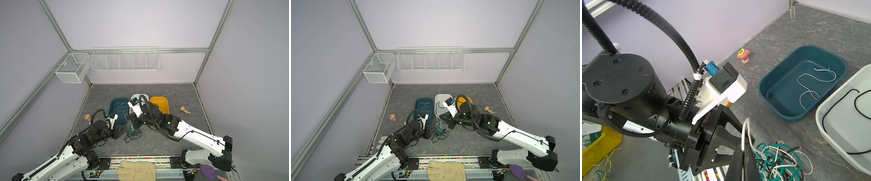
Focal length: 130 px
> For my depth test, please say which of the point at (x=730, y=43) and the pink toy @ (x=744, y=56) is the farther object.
the point at (x=730, y=43)
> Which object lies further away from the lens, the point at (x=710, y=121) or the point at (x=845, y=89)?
the point at (x=845, y=89)
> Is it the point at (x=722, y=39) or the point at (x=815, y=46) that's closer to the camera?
the point at (x=815, y=46)
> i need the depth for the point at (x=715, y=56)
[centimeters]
~69.1 centimeters
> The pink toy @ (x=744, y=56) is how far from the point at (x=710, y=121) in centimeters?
~39.9 centimeters
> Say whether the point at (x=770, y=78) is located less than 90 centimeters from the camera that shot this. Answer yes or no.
yes
